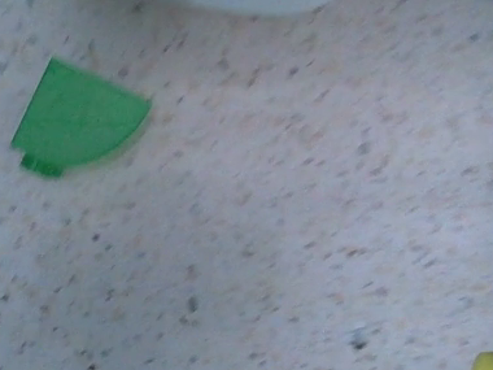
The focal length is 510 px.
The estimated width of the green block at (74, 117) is 0.027 m.
